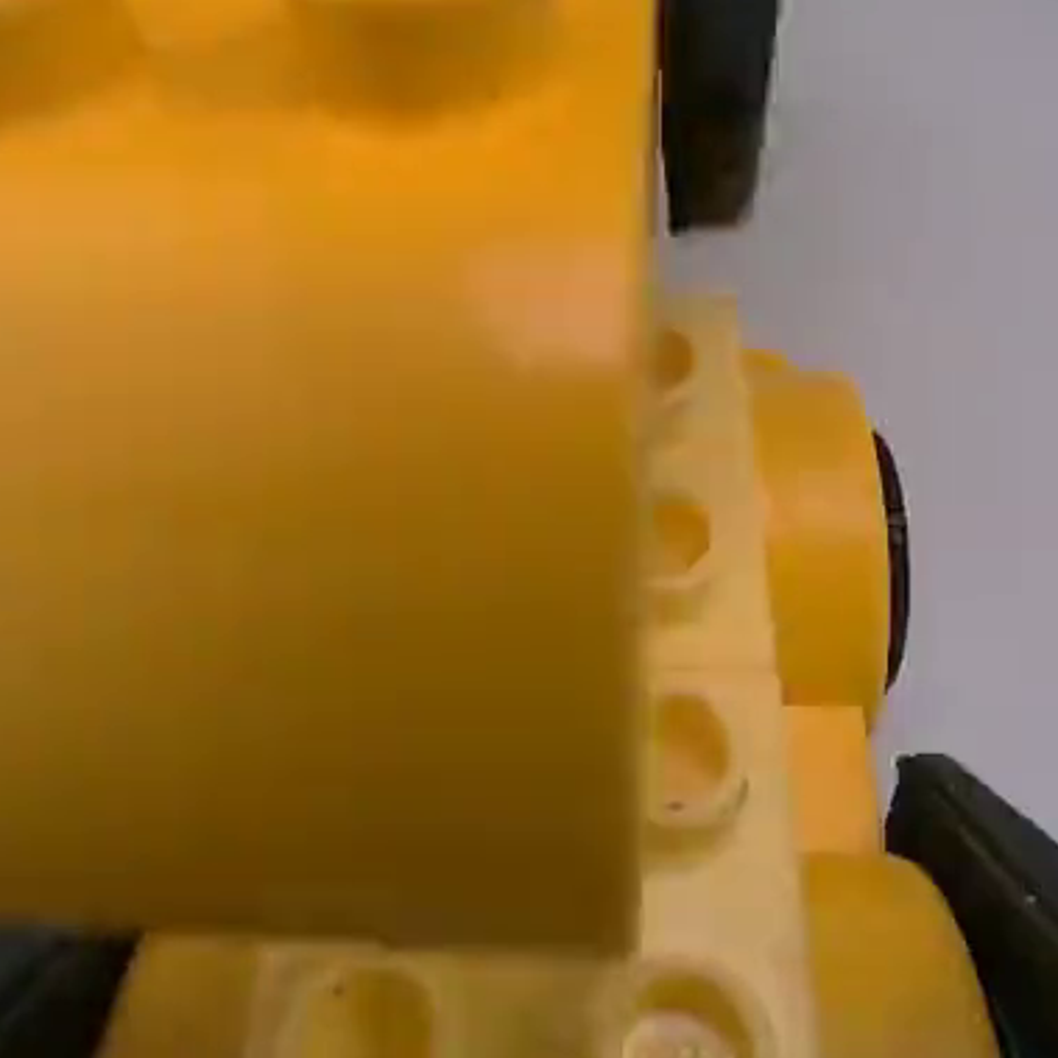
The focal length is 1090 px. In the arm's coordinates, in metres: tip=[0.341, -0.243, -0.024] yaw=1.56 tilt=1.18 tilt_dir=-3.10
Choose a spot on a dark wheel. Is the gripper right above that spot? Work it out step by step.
Dark wheel: at (894, 556)
Where the gripper would land: (559, 822)
Gap right in the image ≈ 0.032 m
Gap up in the image ≈ 0.017 m
Image right, in the arm's axes = (cos(yaw), sin(yaw)) = (cos(1.56), sin(1.56)) = (0.011, 1.000)
Image up, in the arm's axes = (-sin(yaw), cos(yaw)) = (-1.000, 0.011)
Move = gap right × image right + gap up × image up = 0.032 × (0.011, 1.000) + 0.017 × (-1.000, 0.011) = (-0.017, 0.032) m
Goal = tip + move = (0.341, -0.243) + (-0.017, 0.032) = (0.324, -0.211) m
Length of the move = √((-0.017)² + 0.032²) = 0.036 m
Lined up (within 0.02 m)? 0.036 ≥ 0.02, so no
